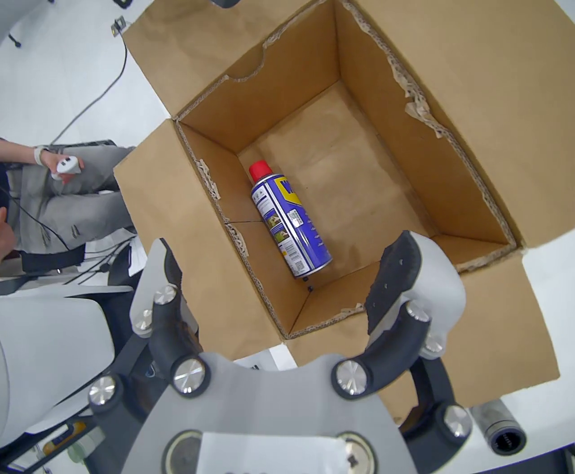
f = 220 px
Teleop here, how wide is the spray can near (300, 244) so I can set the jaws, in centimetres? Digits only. 6.1
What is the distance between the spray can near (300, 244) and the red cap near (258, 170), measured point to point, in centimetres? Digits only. 13.6
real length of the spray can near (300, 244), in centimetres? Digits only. 19.3
